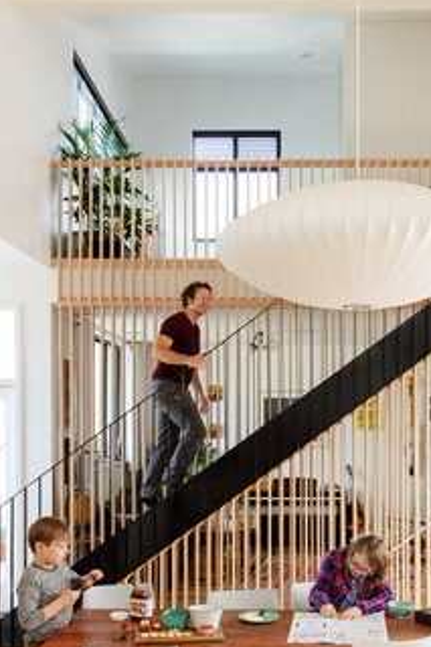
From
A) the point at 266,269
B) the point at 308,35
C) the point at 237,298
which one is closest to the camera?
the point at 266,269

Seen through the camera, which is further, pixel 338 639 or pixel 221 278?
pixel 221 278

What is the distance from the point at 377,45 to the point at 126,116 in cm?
343

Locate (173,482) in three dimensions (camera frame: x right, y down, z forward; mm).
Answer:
(-316, 1179, 6435)

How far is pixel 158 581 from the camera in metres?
6.62

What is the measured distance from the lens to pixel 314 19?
32.1 feet

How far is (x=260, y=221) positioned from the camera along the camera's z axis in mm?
3134

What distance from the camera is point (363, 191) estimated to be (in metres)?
2.99

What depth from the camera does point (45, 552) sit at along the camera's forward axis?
12.7 ft

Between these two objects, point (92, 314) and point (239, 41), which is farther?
point (239, 41)

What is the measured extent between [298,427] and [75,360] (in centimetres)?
222

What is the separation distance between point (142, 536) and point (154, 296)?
209 centimetres

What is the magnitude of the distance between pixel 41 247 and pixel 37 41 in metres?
1.66

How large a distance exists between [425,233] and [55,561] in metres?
2.19

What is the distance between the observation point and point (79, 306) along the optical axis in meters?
7.51

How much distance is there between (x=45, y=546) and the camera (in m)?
3.87

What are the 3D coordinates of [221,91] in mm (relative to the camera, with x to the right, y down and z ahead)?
(95, -2992, 11820)

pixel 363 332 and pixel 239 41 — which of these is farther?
pixel 239 41

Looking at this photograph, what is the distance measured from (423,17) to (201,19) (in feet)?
7.68

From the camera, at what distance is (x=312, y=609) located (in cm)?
426

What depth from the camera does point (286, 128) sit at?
11715mm

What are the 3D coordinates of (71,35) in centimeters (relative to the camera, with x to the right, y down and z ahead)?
(-135, -272, 879)

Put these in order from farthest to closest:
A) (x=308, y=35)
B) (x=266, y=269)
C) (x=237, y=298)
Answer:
(x=308, y=35)
(x=237, y=298)
(x=266, y=269)
